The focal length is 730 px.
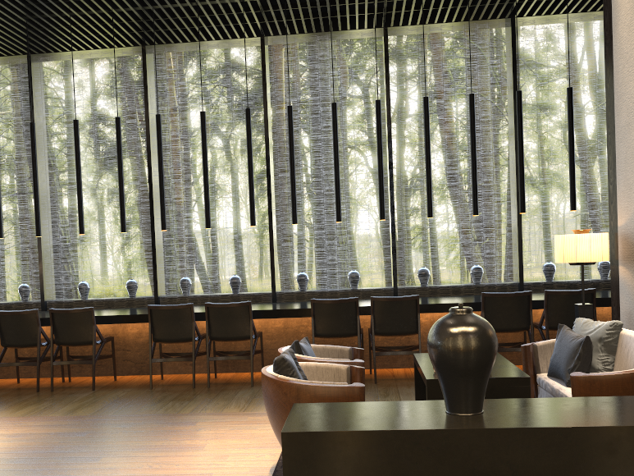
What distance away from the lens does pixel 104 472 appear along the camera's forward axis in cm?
426

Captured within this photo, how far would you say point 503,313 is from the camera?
689cm

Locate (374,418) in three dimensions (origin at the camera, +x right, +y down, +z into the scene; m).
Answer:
(0.26, 0.80, 3.21)

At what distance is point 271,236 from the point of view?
9.00 metres

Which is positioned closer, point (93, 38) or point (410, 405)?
point (410, 405)

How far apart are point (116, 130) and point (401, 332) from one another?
12.4 feet

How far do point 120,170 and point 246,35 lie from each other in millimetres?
2376

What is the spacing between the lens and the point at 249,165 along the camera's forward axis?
783 centimetres

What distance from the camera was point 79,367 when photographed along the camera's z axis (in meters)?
7.89

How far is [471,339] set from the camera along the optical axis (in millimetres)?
3133

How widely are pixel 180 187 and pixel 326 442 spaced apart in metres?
6.56

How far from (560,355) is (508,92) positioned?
5.06 m

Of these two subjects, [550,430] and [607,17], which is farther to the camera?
[607,17]

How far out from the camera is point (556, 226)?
29.1 ft

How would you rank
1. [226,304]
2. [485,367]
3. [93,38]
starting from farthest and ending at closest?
[93,38], [226,304], [485,367]

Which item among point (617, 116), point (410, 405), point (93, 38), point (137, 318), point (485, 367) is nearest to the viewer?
point (485, 367)

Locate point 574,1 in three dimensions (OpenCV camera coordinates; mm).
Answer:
(2918, -2677, 8558)

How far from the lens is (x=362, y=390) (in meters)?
3.87

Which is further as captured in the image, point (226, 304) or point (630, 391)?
point (226, 304)

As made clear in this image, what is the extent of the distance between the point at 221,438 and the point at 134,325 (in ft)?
10.5

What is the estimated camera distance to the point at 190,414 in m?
5.80

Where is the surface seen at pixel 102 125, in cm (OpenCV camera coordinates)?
(-272, -142, 921)

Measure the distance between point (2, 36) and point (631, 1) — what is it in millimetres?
6718
